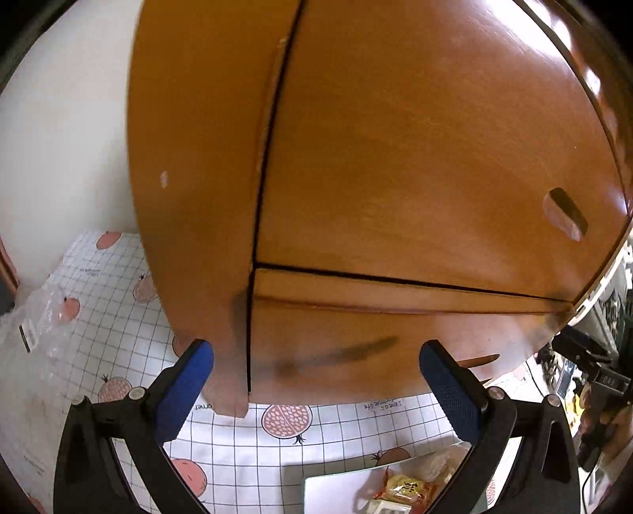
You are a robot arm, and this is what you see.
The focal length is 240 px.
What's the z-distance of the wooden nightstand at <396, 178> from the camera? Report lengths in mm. approximately 79 mm
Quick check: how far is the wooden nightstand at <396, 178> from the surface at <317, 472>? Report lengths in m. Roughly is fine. approximately 0.34 m
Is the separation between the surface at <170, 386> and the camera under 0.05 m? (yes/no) no
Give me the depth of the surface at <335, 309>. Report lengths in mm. approximately 109 mm
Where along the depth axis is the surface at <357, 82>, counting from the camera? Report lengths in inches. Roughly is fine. approximately 2 in
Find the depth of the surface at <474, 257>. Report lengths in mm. approximately 109 mm
